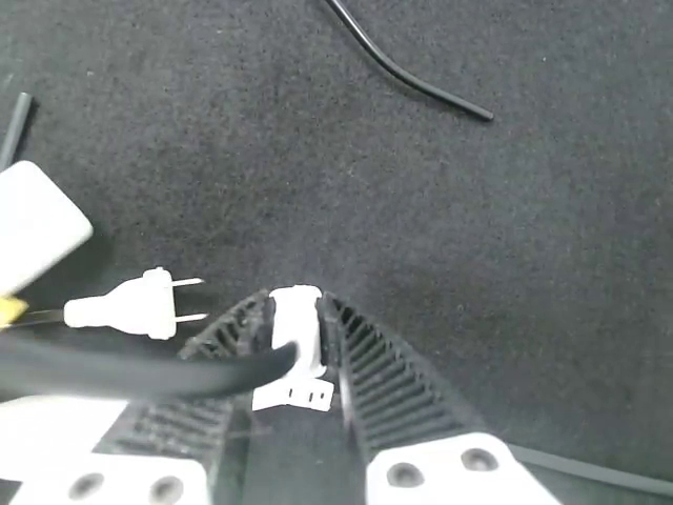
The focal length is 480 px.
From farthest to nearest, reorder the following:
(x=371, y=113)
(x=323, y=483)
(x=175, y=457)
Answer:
(x=371, y=113), (x=323, y=483), (x=175, y=457)

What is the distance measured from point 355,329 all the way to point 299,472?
0.08m

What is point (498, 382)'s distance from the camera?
0.574ft

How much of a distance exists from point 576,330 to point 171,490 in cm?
15.5

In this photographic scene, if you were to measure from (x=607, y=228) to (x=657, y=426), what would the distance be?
0.243 ft

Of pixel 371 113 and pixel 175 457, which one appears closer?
pixel 175 457

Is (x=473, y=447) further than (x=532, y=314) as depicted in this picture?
No

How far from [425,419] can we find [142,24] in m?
0.19

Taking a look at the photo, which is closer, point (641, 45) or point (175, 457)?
point (175, 457)

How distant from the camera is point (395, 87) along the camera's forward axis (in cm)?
19.3

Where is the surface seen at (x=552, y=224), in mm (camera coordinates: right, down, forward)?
(85, -8, 185)

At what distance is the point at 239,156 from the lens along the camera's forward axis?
0.616 feet

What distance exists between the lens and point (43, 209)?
0.17 metres

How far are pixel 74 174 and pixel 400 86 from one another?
13.3 cm

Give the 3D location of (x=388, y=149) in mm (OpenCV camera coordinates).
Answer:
(23, -38, 189)

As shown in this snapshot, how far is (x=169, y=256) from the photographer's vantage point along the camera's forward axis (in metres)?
0.18

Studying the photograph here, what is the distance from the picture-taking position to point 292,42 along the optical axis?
196 millimetres

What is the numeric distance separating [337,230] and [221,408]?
10.3cm

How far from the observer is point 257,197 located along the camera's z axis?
185mm

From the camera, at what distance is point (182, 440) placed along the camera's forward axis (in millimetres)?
83

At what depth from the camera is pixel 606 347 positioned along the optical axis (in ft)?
0.58

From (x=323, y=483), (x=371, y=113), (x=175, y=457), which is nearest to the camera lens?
(x=175, y=457)

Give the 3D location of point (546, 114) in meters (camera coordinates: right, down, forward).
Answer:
(0.086, -0.052, 0.192)
